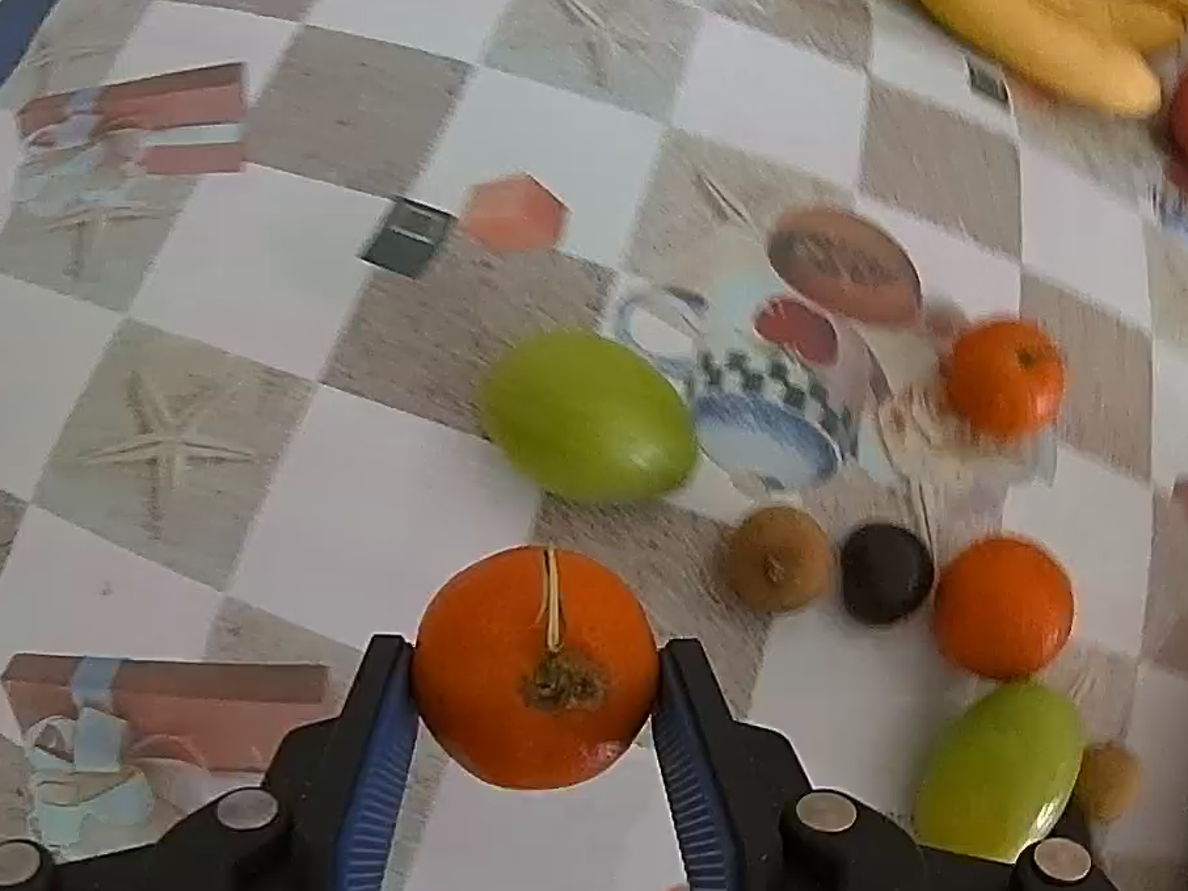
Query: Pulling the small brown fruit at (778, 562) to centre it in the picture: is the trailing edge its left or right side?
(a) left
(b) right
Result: b
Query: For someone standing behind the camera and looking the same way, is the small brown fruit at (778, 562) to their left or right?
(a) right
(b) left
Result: a
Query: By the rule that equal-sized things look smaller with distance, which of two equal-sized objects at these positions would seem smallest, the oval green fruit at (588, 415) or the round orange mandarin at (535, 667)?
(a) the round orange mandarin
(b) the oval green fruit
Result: b
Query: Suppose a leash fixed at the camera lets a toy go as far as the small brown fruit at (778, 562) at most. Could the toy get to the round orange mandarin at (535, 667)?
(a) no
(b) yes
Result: b
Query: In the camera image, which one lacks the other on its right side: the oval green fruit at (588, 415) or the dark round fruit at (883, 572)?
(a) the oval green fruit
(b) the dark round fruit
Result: b
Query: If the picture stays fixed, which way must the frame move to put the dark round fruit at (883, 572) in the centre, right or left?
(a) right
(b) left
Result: a
